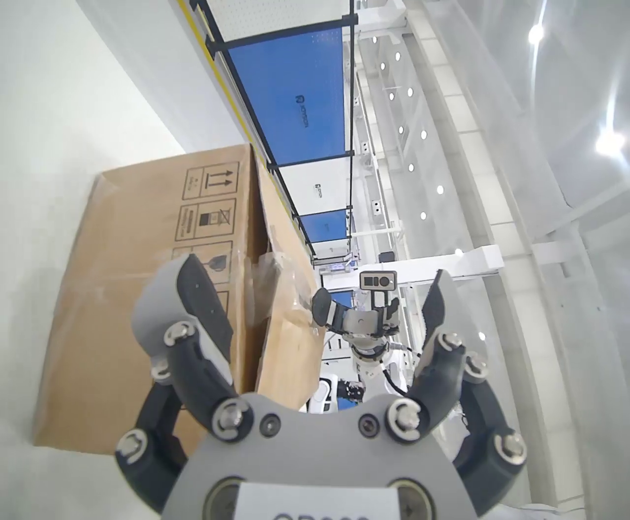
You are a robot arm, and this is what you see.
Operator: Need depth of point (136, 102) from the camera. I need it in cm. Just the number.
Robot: 27.8
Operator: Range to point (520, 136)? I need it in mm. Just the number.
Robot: 4517
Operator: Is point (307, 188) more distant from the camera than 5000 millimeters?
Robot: No
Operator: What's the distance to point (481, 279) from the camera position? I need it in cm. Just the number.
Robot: 564.0
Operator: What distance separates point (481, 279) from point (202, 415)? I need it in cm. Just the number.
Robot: 687.1
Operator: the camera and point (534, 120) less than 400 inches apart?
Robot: Yes
